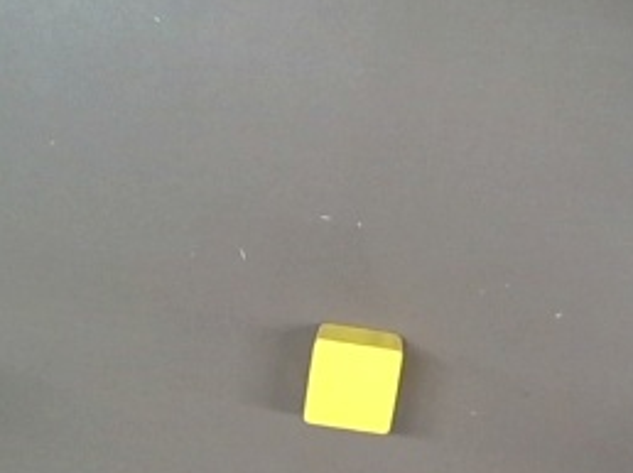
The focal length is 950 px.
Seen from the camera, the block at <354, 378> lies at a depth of 53.0 cm.
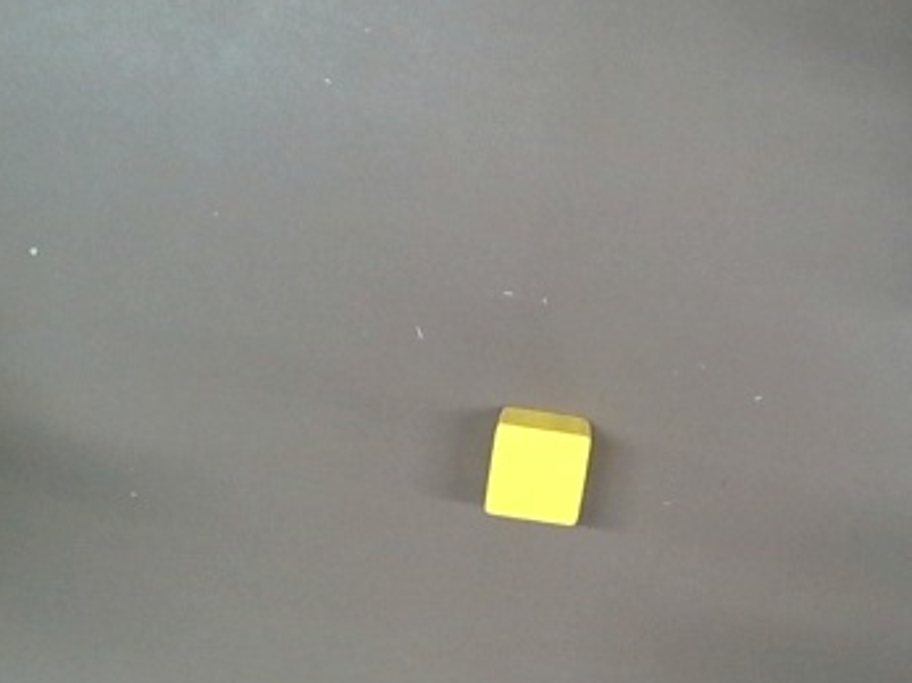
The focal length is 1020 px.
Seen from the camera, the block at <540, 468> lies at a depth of 53.0 cm.
